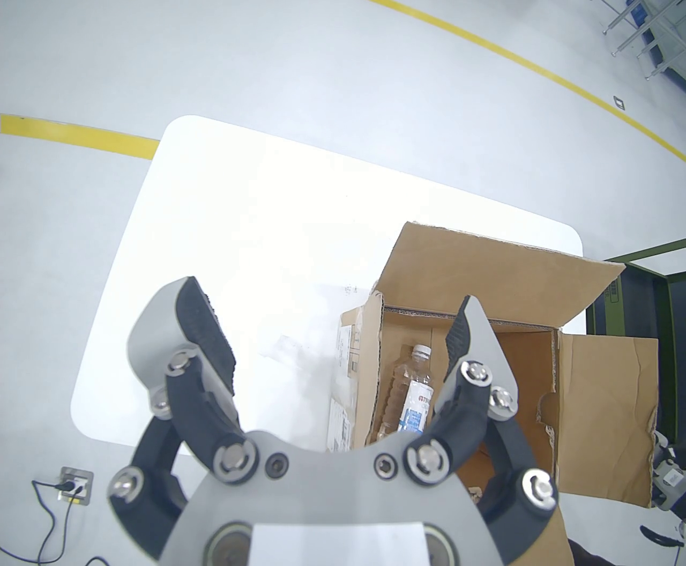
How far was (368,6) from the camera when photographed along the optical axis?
149.4cm

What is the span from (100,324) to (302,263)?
1.127 feet

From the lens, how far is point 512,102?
1599mm

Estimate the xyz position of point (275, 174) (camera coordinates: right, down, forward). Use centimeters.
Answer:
(-11.4, -21.8, 49.7)

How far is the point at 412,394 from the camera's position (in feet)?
1.339

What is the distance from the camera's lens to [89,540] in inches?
29.94

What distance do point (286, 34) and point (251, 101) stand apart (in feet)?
1.697

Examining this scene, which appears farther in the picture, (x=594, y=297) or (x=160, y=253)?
(x=160, y=253)

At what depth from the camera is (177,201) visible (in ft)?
1.481

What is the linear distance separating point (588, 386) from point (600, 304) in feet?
3.831

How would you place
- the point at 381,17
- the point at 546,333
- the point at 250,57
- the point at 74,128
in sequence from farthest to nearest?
the point at 381,17 → the point at 250,57 → the point at 74,128 → the point at 546,333

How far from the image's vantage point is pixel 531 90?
1.673 meters

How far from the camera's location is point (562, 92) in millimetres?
1759

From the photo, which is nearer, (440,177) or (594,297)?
(594,297)

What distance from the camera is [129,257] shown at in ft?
1.377

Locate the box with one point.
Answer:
[605,412]

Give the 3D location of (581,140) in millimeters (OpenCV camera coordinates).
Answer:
(1798, -1053, 1695)

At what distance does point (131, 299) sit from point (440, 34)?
2308 millimetres

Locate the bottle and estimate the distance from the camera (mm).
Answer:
[410,394], 408 mm
